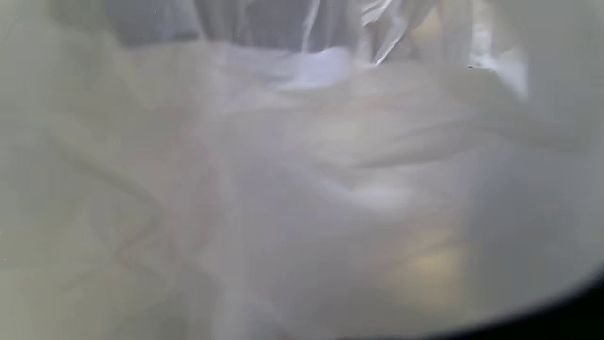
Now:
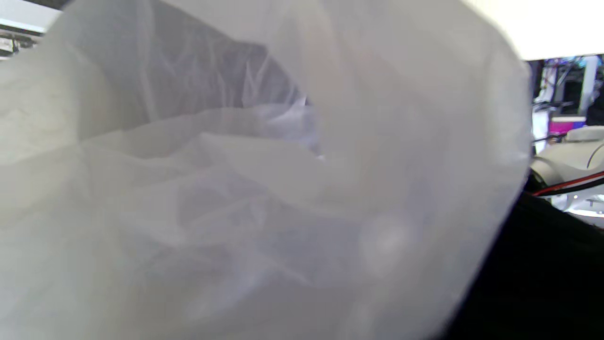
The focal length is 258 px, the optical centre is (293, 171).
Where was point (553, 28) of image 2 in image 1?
out of view
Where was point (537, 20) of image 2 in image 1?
out of view
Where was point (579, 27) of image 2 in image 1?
out of view
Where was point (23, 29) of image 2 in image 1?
out of view
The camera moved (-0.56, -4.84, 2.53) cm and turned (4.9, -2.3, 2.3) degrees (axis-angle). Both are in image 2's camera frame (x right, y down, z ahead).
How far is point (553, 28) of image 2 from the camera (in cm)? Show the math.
Match in image 1: out of view, so can't triangulate
Depth by eye ≈ 47.0 cm
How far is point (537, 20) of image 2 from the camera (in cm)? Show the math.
Match in image 1: out of view, so can't triangulate
Depth by eye ≈ 44.3 cm
